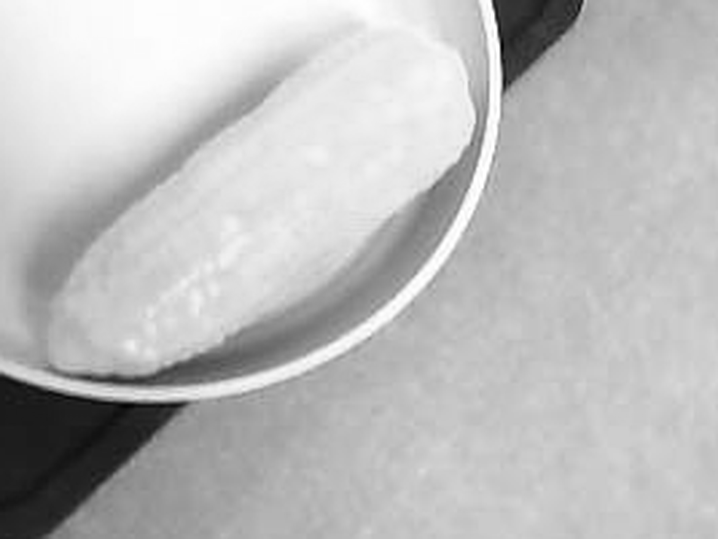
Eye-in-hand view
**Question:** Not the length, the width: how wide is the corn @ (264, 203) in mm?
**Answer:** Roughly 45 millimeters

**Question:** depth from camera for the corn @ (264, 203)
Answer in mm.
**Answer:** Roughly 317 millimeters

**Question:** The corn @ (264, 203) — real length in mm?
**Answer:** Roughly 137 millimeters

